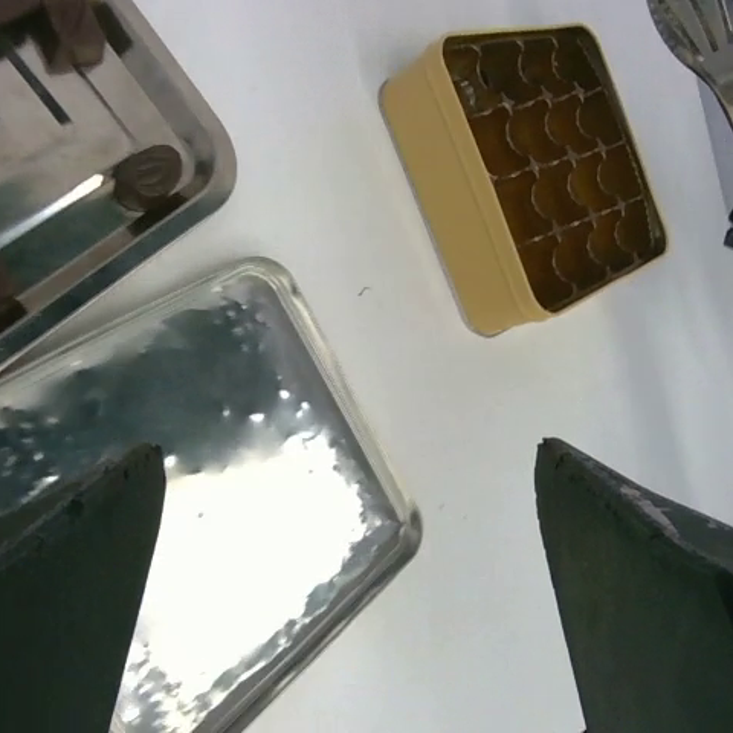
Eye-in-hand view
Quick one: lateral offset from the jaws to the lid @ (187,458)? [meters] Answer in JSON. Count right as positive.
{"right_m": -0.076}
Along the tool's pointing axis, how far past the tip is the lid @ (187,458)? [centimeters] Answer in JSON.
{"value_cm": 8.3}
